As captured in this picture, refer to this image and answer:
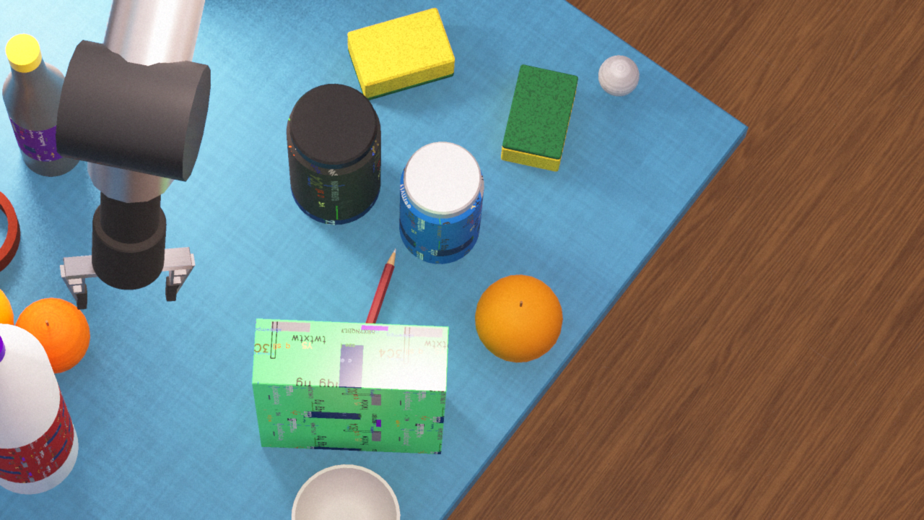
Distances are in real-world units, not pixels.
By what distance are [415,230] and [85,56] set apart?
57.7cm

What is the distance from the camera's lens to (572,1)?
140.92 inches

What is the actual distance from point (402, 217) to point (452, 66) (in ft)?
0.60

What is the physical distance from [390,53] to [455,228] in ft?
0.71

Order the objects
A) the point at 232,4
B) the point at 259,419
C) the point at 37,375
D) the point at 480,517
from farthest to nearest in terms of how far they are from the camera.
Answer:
1. the point at 480,517
2. the point at 232,4
3. the point at 259,419
4. the point at 37,375

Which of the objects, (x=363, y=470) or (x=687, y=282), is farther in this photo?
(x=687, y=282)

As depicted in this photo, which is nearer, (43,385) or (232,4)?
(43,385)

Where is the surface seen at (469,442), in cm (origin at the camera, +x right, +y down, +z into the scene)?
(0.7, 16.9, 250.8)

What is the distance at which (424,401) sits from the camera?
2343 mm

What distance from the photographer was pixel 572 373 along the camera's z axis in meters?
3.40

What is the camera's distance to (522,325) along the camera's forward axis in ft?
8.11

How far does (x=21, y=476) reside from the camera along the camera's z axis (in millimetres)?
2418

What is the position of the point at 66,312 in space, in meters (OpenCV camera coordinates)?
(-0.364, 0.048, 2.477)

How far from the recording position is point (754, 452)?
3377mm

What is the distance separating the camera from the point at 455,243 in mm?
2513

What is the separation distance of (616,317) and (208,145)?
3.147 feet

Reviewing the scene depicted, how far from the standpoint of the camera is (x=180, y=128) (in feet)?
6.45
